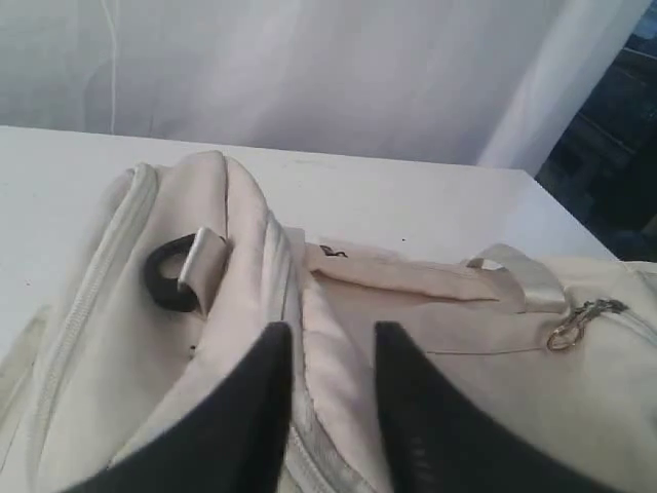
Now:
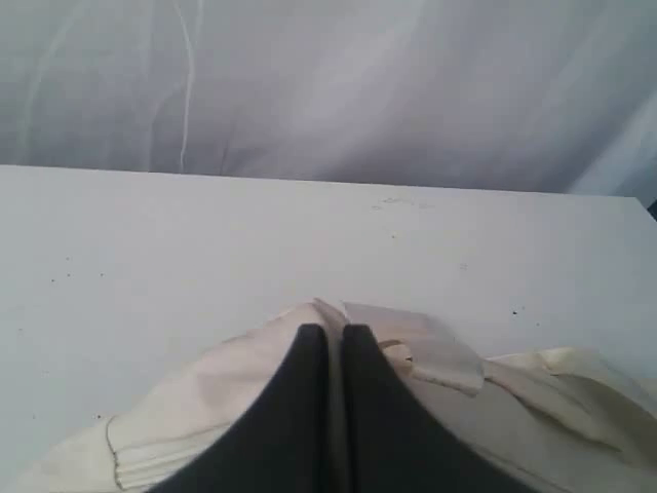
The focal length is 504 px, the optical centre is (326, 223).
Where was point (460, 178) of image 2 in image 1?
[365, 150]
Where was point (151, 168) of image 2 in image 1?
[85, 139]
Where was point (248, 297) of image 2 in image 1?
hidden
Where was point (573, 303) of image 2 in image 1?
[457, 234]
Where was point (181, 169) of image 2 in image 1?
[112, 140]
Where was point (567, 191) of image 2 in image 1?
[463, 165]
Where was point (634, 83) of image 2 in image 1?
[496, 61]
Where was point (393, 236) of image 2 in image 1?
[301, 186]
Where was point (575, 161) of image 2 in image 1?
[463, 135]
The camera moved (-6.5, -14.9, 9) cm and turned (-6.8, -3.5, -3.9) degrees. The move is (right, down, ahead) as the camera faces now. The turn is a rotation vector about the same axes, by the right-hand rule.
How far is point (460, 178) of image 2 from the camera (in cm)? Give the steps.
In image 1: (365, 150)
Lens distortion: small
Without the rotation = (365, 150) rotated by (6.8, 3.5, 3.9) degrees = (405, 91)
Parallax in y = 91 − 178 = -87 px
Pixels from centre = 91 − 223 = -132 px
Depth = (focal length × move down − pixels from centre × move ahead) / parallax = (504 × (-14.9) − (-132) × 9) / (-87) = (-7509.6 − (-1188)) / (-87) = -6321.6 / (-87) = 72.7 cm
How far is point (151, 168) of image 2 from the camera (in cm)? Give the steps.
In image 1: (85, 139)
Lens distortion: small
Without the rotation = (85, 139) rotated by (6.8, 3.5, 3.9) degrees = (124, 64)
Parallax in y = 64 − 168 = -104 px
Pixels from centre = 64 − 223 = -159 px
Depth = (focal length × move down − pixels from centre × move ahead) / parallax = (504 × (-14.9) − (-159) × 9) / (-104) = (-7509.6 − (-1431)) / (-104) = -6078.6 / (-104) = 58.4 cm
